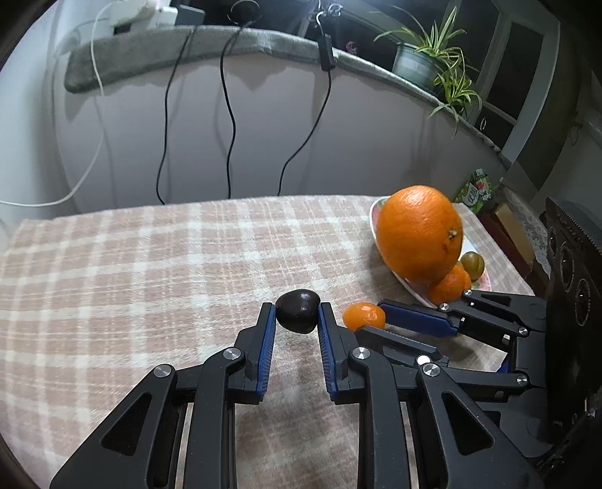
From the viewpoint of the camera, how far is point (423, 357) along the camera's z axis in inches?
3.58

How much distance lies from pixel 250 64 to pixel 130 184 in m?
0.289

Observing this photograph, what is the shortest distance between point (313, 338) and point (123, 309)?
0.457ft

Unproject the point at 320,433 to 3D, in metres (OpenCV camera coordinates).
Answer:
(0.014, 0.113, 0.110)

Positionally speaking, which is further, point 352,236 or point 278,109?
point 278,109

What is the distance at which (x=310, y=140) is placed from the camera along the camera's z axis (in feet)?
1.339

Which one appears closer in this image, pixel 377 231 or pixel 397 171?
pixel 377 231

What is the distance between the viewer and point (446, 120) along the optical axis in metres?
0.451

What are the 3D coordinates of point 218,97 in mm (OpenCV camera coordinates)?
(-120, -236, 287)

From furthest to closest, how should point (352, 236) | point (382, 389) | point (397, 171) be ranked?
point (397, 171) > point (352, 236) > point (382, 389)

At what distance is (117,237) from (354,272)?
0.726ft

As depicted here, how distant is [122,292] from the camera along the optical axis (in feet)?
0.440

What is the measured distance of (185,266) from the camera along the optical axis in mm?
166

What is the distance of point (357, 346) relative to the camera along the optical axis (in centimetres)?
8.6

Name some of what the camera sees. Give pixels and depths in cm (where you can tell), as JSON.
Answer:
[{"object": "checked tablecloth", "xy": [151, 271], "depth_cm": 15.4}, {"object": "green carton", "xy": [476, 192], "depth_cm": 66.2}, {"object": "potted plant", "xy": [425, 60]}, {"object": "dark plum", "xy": [297, 310], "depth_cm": 11.5}]

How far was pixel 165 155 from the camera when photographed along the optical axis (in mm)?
323

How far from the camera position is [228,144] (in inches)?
14.07

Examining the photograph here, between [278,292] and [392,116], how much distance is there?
1.503 ft
